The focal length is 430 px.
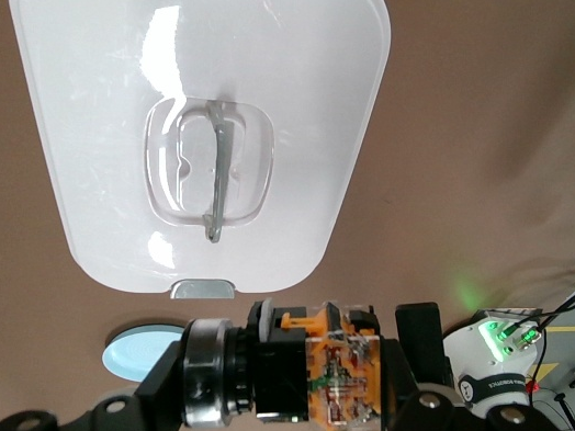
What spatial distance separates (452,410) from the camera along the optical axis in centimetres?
10.7

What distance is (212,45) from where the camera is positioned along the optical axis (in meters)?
0.271

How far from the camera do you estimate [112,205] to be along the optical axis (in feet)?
1.162

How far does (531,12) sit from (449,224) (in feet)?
1.050

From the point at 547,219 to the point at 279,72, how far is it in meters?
0.587

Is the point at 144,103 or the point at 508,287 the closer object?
the point at 144,103

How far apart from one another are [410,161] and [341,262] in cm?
21.2

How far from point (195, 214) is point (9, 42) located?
24.1 centimetres

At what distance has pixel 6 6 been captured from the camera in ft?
1.250

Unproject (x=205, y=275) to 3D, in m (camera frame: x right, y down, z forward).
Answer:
(-0.080, 0.059, 0.426)

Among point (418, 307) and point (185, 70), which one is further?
point (418, 307)

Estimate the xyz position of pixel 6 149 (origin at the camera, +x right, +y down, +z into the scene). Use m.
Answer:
(-0.308, -0.073, 0.477)

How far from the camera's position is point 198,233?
0.386m

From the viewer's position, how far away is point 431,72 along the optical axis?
1.532 ft

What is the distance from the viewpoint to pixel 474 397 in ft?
2.614

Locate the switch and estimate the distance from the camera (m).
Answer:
(286, 374), 0.137 m

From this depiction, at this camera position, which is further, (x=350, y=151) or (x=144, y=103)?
(x=350, y=151)

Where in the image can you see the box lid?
(102, 101)

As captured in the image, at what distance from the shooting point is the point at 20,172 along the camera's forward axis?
1.639 feet
